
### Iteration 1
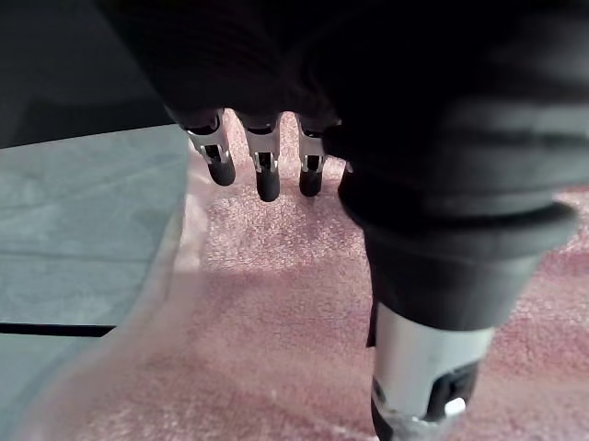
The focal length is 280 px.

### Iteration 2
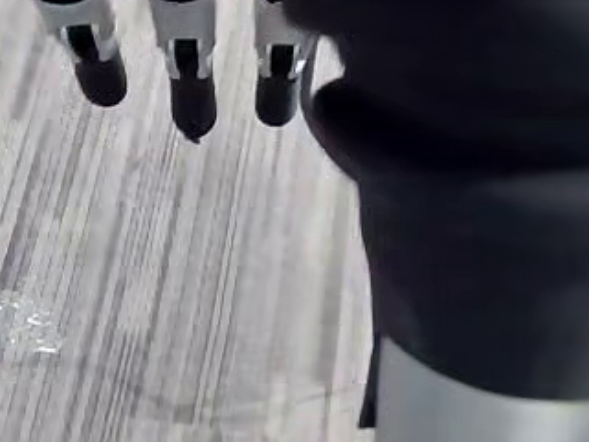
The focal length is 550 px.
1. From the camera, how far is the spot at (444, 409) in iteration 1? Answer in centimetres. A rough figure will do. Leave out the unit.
8
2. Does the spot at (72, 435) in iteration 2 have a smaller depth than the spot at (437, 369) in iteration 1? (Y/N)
N
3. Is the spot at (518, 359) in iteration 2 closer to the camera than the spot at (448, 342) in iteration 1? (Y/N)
N
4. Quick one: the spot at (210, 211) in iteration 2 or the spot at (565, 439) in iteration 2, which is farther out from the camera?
spot at (210, 211) in iteration 2
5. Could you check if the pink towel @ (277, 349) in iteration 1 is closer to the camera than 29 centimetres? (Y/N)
Y
